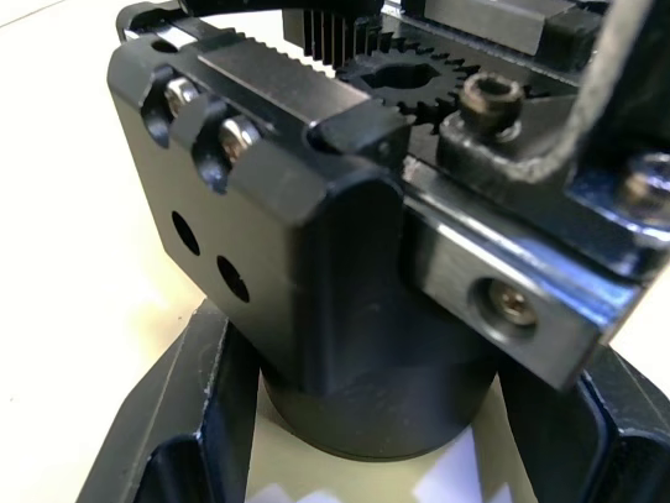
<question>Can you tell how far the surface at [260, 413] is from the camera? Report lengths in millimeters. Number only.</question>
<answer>87</answer>
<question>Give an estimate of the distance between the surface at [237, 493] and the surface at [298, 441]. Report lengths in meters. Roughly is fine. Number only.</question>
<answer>0.02</answer>
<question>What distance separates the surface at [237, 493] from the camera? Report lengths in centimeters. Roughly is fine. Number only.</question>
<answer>7</answer>
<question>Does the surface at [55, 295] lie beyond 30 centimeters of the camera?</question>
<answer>No.</answer>
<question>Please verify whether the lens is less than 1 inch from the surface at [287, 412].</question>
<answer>No.</answer>
